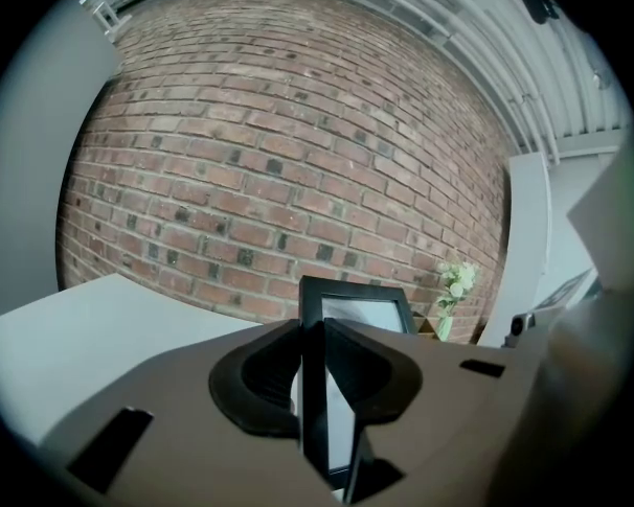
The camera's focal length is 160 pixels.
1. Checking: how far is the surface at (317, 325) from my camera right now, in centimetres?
11.0 centimetres
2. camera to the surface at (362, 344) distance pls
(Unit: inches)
2.8 inches
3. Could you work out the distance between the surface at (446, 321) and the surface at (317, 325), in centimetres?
58.7 centimetres
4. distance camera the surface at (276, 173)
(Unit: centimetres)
34.6 centimetres
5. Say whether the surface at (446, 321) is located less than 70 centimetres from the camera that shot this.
Yes
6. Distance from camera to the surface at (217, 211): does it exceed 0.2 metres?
Yes
